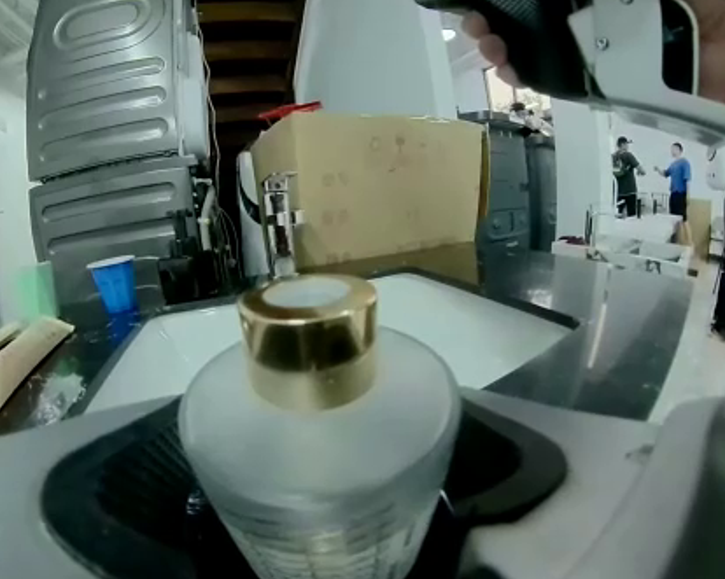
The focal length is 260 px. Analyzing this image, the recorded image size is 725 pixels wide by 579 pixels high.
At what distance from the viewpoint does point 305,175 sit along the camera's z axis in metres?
0.455

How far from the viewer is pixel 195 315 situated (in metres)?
0.318

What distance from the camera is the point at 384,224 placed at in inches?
22.31

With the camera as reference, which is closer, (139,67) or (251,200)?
(139,67)

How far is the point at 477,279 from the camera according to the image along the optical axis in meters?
0.399

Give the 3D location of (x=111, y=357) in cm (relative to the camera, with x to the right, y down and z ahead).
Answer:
(-23.7, 7.4, 18.1)

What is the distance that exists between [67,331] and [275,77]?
226.1 centimetres

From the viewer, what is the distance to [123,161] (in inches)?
17.81

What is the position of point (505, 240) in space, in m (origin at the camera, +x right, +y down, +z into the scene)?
(0.662, -0.213, 1.172)

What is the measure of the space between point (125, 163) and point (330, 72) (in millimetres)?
1400

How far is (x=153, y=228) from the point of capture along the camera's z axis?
0.539 meters

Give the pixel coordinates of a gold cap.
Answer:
[310, 334]

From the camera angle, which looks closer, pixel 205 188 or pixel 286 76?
pixel 205 188

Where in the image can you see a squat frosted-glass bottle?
[317,436]

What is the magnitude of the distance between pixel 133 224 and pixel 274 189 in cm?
49.7

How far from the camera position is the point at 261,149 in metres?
0.602

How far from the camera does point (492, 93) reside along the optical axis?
535.3 cm

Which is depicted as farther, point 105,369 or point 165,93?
point 165,93

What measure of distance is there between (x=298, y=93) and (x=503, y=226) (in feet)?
6.491
